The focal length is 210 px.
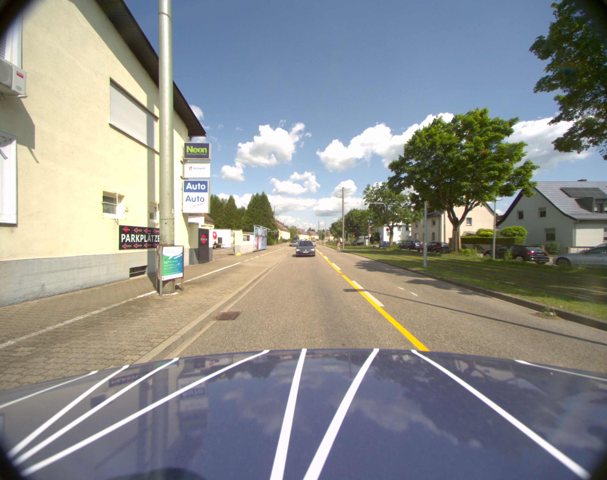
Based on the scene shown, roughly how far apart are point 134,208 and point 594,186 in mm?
46951

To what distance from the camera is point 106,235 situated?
256 inches

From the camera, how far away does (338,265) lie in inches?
517

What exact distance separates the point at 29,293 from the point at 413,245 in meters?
33.8

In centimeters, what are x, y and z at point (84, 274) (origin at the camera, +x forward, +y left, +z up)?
(579, 598, -87)

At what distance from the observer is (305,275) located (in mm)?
10009

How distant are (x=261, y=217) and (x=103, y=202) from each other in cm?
4693

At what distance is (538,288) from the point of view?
7580 millimetres

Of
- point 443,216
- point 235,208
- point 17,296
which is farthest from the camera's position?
point 235,208

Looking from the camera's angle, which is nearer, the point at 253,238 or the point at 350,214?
the point at 253,238

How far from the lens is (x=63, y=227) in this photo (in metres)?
5.35

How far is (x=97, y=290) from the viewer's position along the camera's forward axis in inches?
242

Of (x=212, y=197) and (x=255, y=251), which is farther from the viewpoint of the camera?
(x=212, y=197)

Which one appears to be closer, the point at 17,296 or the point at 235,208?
the point at 17,296

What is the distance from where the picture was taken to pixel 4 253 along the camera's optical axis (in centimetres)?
430

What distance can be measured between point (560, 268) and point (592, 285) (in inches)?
164

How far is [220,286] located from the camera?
24.0ft

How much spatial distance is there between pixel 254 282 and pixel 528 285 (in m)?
10.4

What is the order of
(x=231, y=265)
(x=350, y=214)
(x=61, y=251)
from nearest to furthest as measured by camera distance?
(x=61, y=251), (x=231, y=265), (x=350, y=214)

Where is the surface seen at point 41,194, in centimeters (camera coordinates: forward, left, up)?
(488, 604, 109)

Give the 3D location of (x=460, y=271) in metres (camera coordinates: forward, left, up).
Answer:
(11.42, -8.37, -1.54)

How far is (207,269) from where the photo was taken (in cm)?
1081

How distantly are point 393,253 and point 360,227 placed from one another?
116ft
